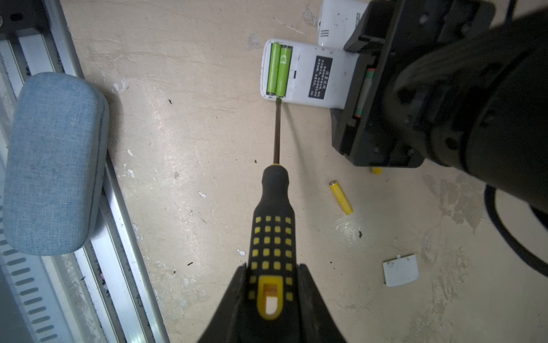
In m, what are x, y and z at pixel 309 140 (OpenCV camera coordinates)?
(0.046, -0.032, 0.231)

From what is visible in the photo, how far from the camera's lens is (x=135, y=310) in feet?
0.75

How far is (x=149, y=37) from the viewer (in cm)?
19.9

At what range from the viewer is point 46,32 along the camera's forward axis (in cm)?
18.9

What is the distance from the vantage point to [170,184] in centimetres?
21.6

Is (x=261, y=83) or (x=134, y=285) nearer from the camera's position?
(x=261, y=83)

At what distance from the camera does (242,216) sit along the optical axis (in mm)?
231

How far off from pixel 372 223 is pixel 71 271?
1.169 ft

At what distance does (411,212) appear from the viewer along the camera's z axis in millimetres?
260

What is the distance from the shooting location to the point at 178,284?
0.753ft

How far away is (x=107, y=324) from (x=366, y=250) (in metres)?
0.33

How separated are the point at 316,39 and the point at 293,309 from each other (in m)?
0.24

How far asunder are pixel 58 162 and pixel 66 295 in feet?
0.49

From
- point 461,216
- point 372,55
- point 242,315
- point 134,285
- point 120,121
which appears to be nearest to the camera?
point 242,315

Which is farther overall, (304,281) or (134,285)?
(134,285)

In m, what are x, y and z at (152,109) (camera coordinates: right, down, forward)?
(-0.127, -0.060, 0.206)

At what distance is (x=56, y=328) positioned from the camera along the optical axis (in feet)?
0.70
